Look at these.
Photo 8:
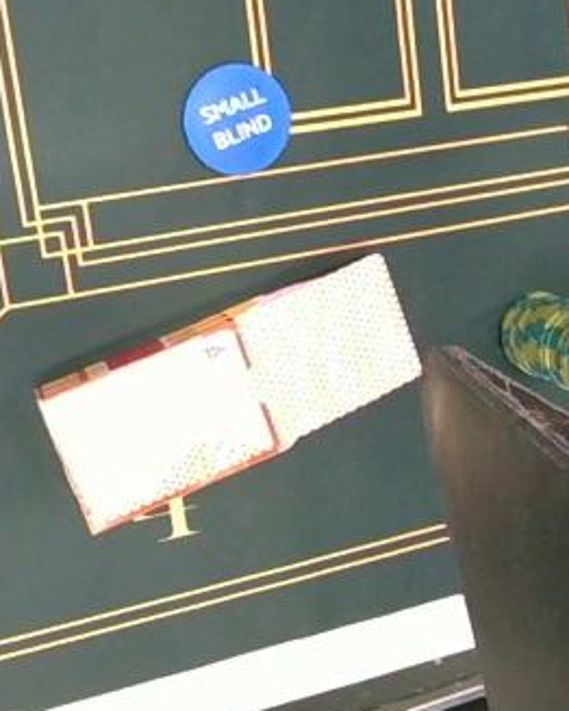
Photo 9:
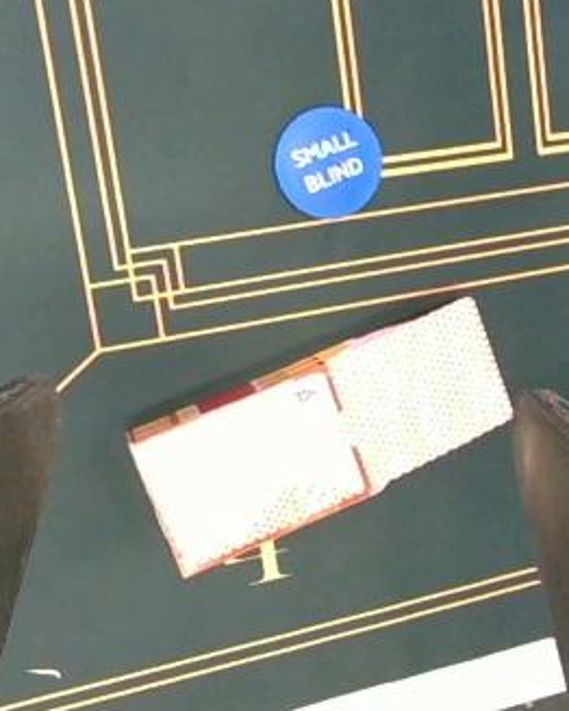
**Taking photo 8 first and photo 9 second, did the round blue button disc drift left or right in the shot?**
Right.

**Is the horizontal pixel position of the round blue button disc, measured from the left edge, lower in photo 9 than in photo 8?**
No.

